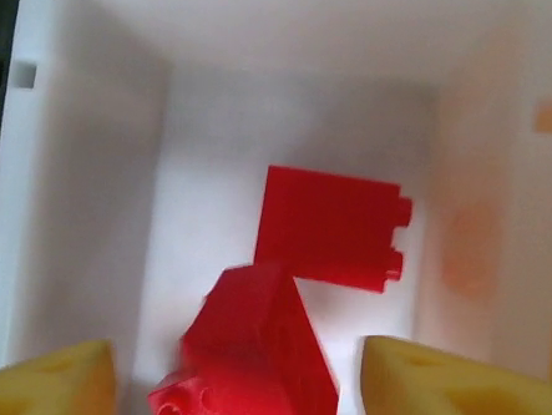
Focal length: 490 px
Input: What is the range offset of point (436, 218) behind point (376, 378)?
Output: Estimated 7.1 centimetres.
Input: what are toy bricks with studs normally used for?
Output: building toy models
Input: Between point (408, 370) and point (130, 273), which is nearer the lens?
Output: Point (408, 370).
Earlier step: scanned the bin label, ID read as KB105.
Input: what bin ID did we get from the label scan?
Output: The bin ID from the scan was KB105.
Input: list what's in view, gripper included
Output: two red toy bricks, white bin, yellow gripper fingers
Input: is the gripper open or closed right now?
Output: The gripper is open.
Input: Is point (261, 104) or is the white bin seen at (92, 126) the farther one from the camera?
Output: Point (261, 104) is further away.
